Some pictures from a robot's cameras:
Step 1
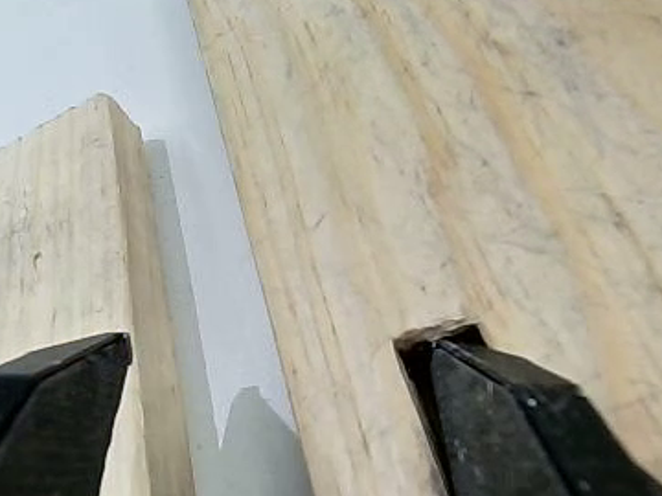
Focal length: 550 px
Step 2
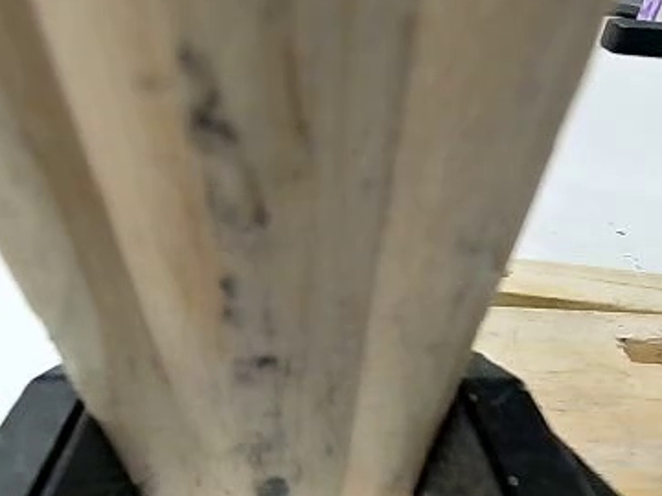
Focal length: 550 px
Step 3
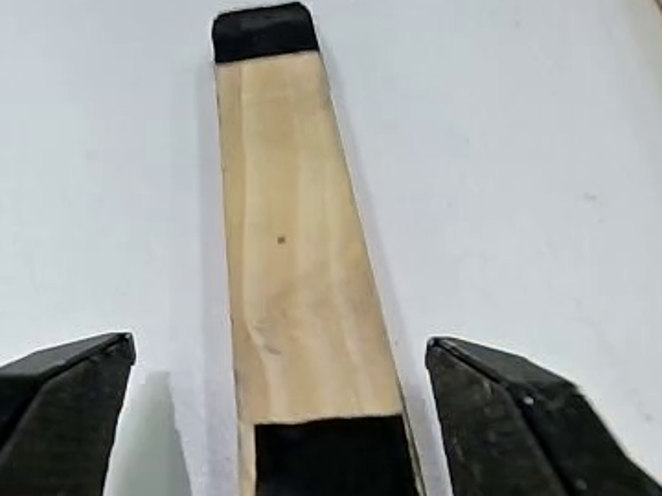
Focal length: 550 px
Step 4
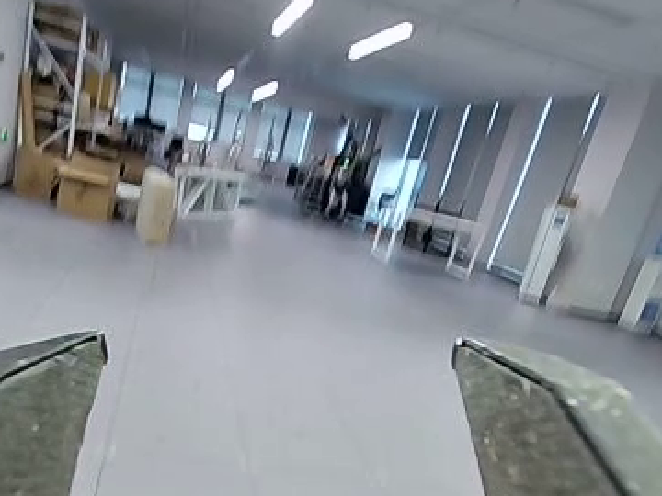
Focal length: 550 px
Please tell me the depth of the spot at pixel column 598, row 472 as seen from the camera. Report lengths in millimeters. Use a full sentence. The spot at pixel column 598, row 472 has a depth from the camera of 58 mm.
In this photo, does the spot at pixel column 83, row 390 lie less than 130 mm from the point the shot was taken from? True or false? True
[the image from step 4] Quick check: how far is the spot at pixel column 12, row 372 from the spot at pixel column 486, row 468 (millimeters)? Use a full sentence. The 3D distance between the spot at pixel column 12, row 372 and the spot at pixel column 486, row 468 comes to 69 mm.
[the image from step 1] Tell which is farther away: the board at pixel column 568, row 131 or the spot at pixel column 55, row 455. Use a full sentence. Comparing the board at pixel column 568, row 131 with the spot at pixel column 55, row 455, the object at greater depth is the board at pixel column 568, row 131.
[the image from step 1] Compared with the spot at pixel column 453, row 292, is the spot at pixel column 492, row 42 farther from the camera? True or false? True
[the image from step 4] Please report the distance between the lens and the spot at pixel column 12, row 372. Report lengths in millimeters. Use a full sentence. The depth of the spot at pixel column 12, row 372 is 68 mm.
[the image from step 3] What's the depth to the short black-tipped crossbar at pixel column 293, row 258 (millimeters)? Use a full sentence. The short black-tipped crossbar at pixel column 293, row 258 appears at a camera distance of 114 mm.
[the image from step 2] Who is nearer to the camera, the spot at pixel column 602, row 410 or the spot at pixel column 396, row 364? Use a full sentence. Of the spot at pixel column 602, row 410 and the spot at pixel column 396, row 364, the one in front from the camera's view is the spot at pixel column 396, row 364.
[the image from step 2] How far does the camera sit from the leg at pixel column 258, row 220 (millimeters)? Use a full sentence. In camera coordinates, the leg at pixel column 258, row 220 has a depth of 46 mm.
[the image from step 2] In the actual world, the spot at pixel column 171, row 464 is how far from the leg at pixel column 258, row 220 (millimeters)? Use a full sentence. From the spot at pixel column 171, row 464 to the leg at pixel column 258, row 220 it is 38 mm.
